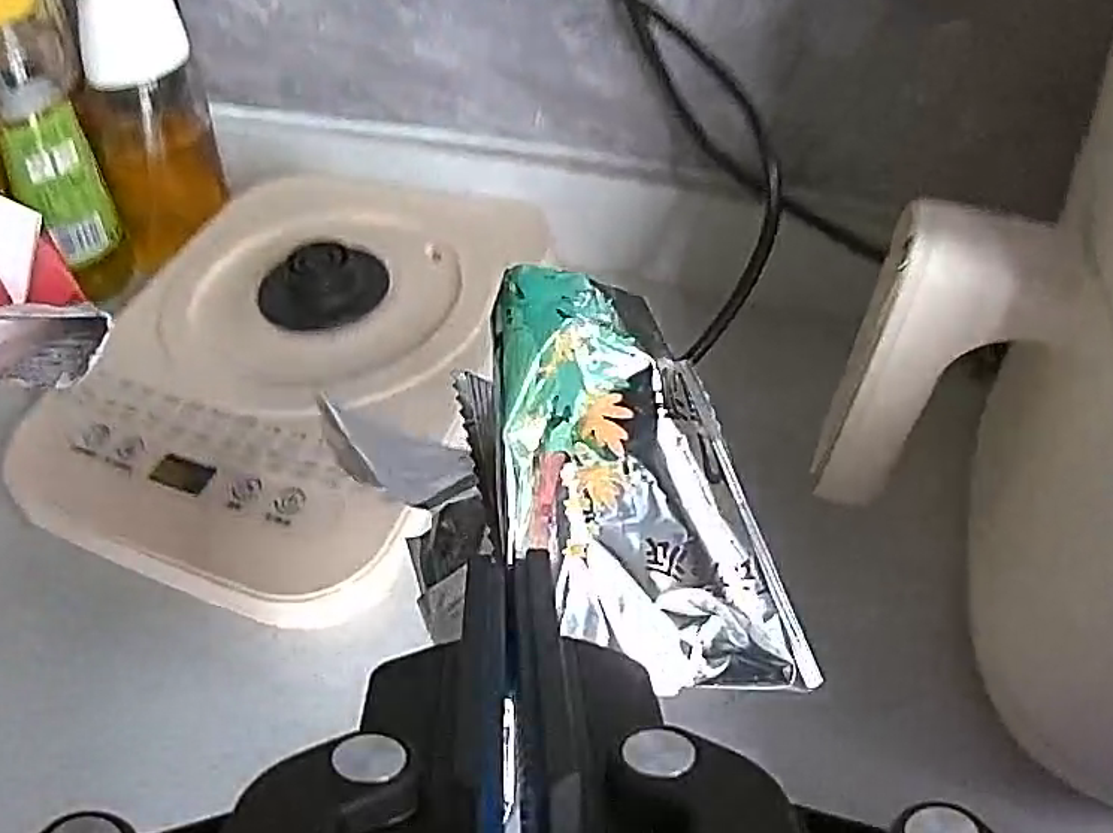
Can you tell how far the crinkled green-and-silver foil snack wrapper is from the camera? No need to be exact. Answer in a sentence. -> Measured from the camera, the crinkled green-and-silver foil snack wrapper is 0.13 meters away.
